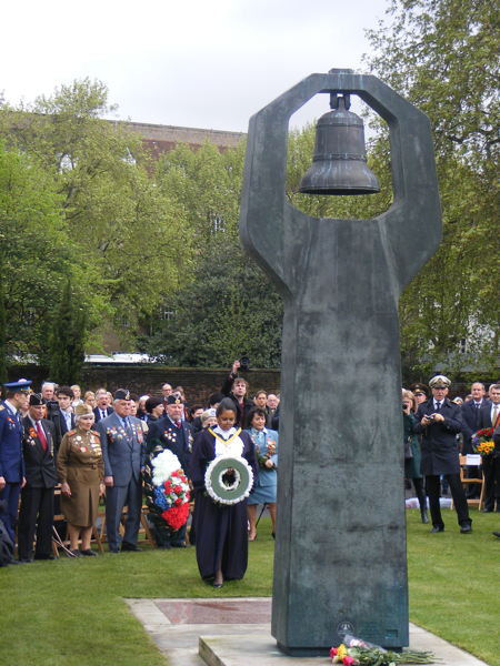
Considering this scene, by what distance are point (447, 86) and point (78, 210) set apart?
27858 mm

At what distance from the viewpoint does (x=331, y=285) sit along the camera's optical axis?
9.02 m

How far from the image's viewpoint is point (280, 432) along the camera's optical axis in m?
9.16

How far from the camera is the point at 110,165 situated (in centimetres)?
5625

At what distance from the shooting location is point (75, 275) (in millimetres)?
43438

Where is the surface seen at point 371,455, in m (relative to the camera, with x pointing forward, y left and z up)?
(8.94, -0.88, -0.89)

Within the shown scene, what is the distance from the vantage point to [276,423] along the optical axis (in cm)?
2070

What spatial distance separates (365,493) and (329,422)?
1.88ft

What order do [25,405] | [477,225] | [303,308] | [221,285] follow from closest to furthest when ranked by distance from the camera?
1. [303,308]
2. [25,405]
3. [477,225]
4. [221,285]

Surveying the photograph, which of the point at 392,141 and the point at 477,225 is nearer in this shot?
the point at 392,141

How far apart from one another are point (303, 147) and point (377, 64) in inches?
1278

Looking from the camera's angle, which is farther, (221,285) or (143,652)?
(221,285)

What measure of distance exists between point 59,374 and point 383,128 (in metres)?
12.4

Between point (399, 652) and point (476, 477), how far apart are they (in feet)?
51.5

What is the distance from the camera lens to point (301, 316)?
894 centimetres

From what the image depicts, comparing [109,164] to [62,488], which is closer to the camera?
[62,488]

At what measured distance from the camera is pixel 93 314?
4525cm

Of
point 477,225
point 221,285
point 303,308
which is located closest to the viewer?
point 303,308

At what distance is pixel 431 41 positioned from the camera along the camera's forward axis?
31.3 metres

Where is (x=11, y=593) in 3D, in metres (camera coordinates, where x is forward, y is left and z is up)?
(12.57, 2.42, -2.65)

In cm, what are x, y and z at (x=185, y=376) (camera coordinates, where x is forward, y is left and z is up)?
(4244, 223, -151)

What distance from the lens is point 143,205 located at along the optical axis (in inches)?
2254

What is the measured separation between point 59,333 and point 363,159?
2878 cm
